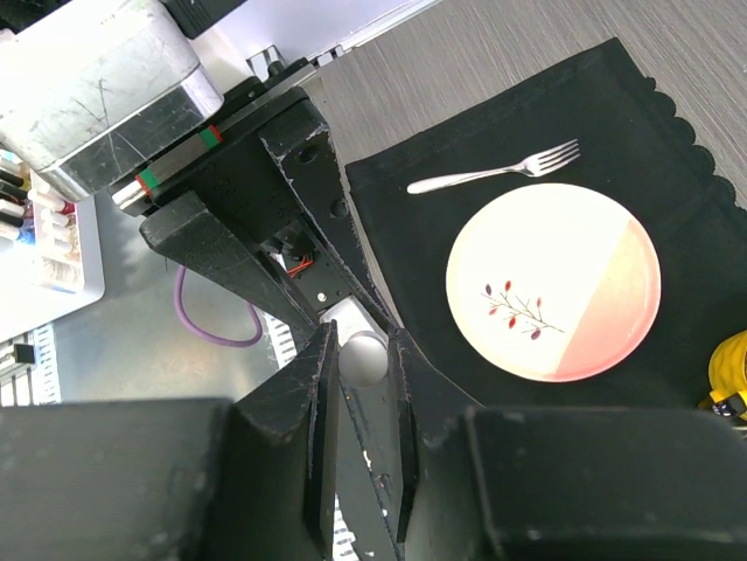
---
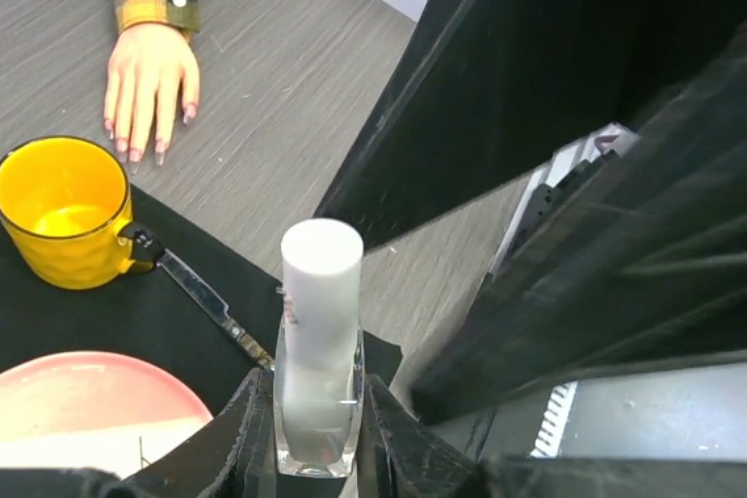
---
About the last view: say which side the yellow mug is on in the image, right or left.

Left

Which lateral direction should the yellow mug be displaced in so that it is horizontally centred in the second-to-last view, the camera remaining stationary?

Left

